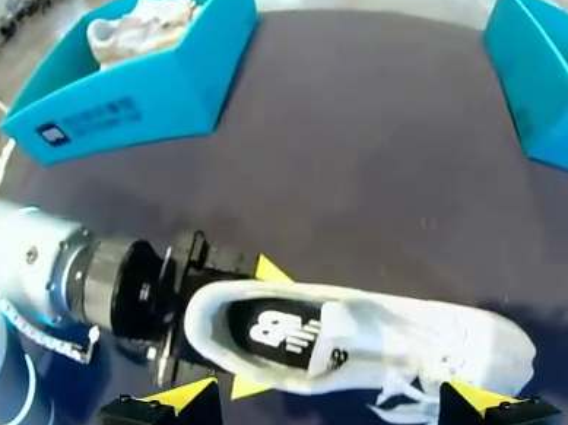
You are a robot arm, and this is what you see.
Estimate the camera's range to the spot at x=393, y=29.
44.7 centimetres
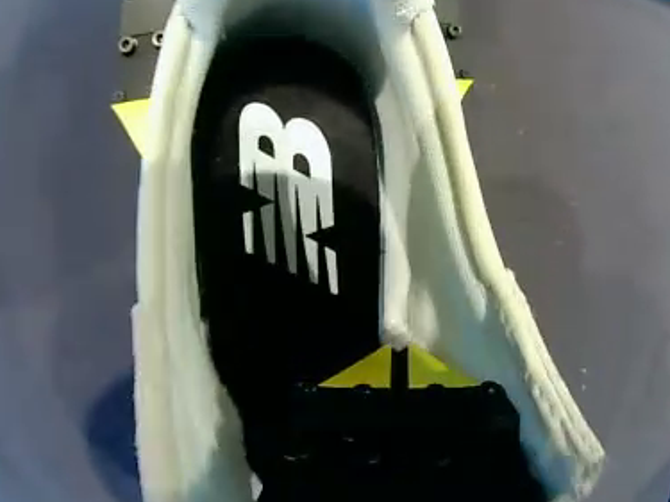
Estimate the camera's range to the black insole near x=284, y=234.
11.0 centimetres
